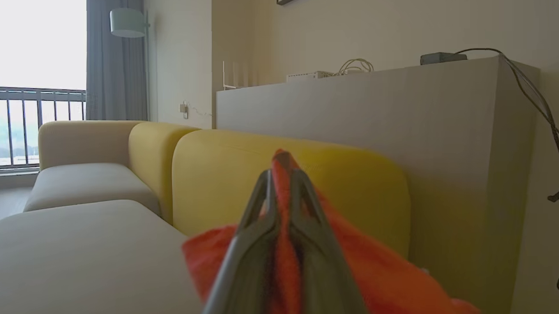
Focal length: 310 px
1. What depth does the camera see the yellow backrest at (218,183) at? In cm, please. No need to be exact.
101
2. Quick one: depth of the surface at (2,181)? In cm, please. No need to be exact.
249
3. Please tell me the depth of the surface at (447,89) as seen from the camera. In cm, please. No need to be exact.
68
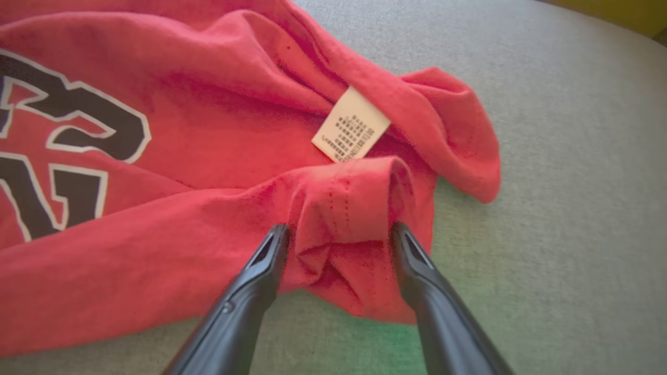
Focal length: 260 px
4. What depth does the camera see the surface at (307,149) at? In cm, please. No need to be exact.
15
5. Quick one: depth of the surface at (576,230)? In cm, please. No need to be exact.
15
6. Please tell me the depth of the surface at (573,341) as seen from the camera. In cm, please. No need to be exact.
13
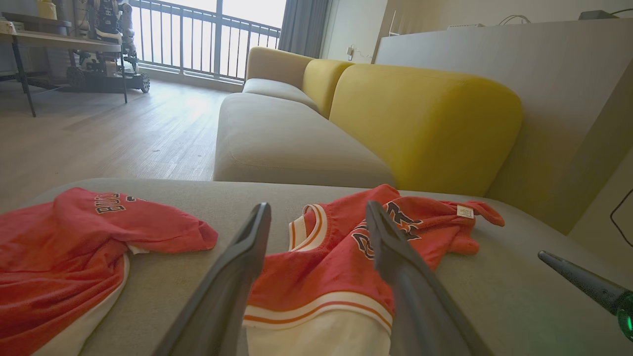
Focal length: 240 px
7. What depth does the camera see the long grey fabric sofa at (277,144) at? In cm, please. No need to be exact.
74
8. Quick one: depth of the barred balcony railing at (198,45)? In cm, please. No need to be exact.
291
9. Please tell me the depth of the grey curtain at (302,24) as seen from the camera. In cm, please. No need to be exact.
294
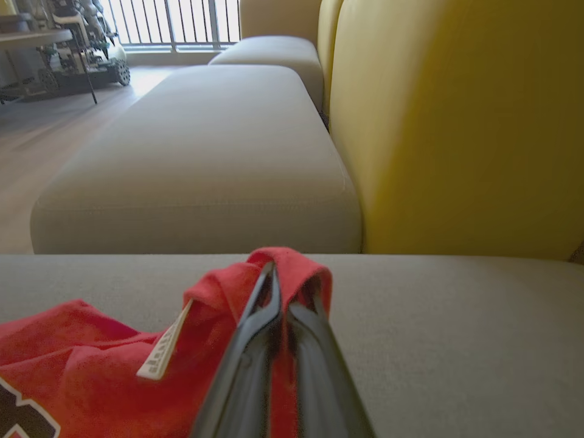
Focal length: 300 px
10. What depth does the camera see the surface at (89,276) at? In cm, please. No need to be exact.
29
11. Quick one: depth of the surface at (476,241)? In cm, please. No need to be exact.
42
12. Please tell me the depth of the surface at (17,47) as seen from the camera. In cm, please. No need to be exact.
141
